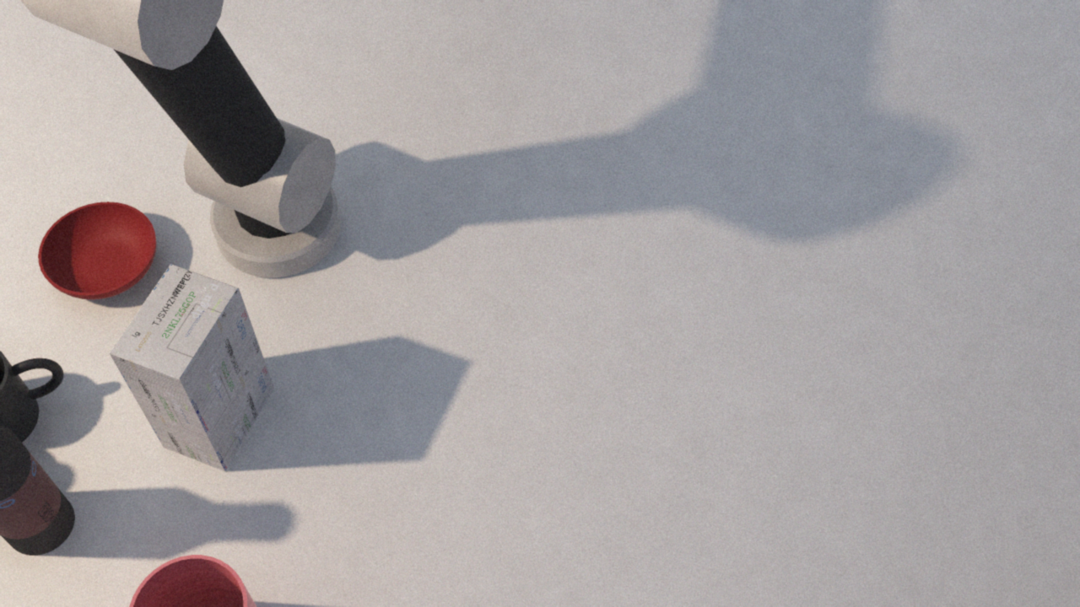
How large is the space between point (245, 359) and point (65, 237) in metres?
0.297

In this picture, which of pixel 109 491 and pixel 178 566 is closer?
pixel 178 566

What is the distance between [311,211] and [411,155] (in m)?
0.169

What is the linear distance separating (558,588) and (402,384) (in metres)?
0.252

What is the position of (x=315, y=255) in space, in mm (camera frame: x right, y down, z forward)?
(-229, -49, 1193)

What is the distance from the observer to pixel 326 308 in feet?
3.868

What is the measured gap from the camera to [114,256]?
120.3cm

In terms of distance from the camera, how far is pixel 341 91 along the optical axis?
4.387 ft

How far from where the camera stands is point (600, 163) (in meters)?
1.288

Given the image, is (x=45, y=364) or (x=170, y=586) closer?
(x=170, y=586)

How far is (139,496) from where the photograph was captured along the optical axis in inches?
41.96

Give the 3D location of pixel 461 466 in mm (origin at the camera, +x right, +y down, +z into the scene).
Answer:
(-73, 152, 1089)

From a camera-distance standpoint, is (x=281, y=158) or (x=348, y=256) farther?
(x=348, y=256)

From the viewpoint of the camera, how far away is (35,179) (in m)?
1.259

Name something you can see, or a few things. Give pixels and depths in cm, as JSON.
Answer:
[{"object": "bowl", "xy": [98, 250], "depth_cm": 120.6}]

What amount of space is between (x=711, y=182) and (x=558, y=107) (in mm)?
197

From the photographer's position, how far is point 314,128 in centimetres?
130.6

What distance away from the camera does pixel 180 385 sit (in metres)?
0.942
